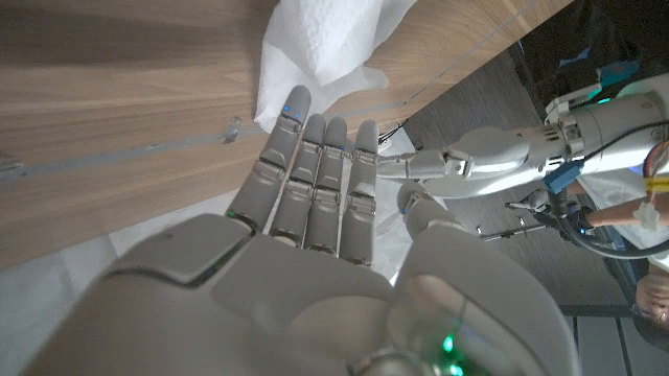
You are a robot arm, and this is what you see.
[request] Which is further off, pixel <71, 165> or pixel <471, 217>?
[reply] Probably pixel <471, 217>.
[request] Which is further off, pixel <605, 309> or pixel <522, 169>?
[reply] Probably pixel <605, 309>.
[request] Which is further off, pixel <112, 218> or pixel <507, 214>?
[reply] Probably pixel <507, 214>.
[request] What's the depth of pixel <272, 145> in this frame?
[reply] 112mm from the camera.
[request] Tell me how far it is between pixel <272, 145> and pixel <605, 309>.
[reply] About 2348mm, straight-line.
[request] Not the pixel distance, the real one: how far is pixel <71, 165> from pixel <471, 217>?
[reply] About 2028mm, straight-line.
